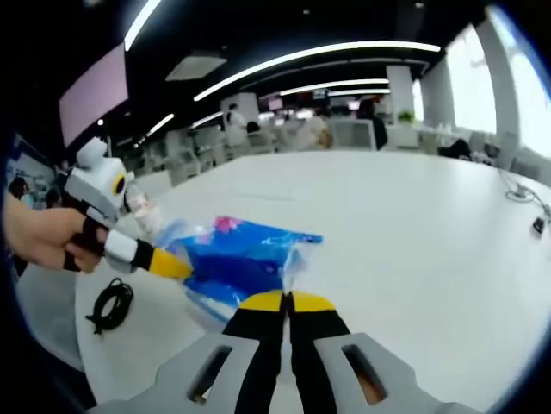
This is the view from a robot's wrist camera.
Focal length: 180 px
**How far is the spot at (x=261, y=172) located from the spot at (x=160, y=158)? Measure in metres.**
4.763 m.

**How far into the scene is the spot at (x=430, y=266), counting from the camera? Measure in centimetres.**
17.5 cm.

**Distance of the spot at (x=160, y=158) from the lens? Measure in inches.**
156.0 in.

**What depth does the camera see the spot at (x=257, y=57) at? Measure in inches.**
112.3 in.

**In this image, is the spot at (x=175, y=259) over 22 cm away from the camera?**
Nope.

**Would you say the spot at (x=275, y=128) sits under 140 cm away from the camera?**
Nope.

